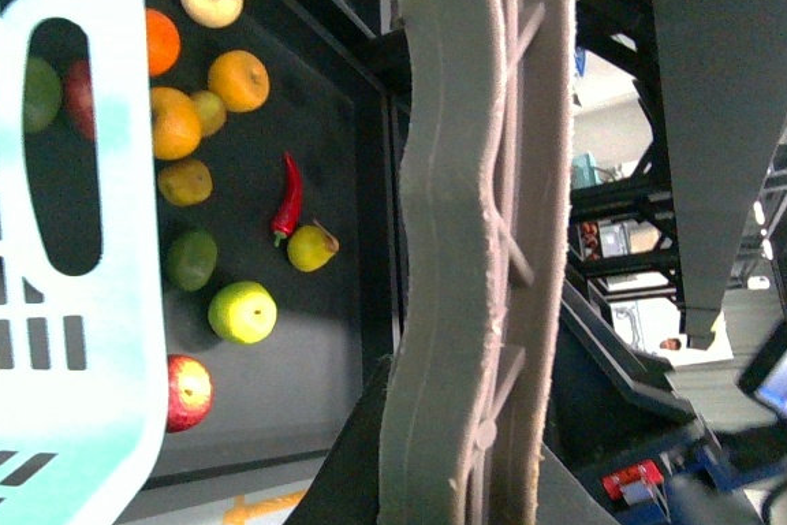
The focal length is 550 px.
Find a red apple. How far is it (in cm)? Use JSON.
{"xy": [191, 397], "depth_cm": 56.2}
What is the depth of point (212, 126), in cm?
68.0
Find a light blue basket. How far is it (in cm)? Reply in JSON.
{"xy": [45, 451], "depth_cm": 21.7}
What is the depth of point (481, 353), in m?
0.061
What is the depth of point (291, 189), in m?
0.834
